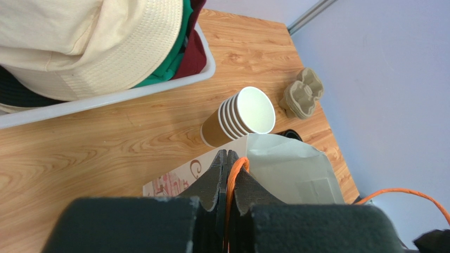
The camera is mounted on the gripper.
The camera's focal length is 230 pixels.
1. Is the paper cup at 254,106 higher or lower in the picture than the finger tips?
Higher.
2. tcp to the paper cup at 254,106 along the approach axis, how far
8 in.
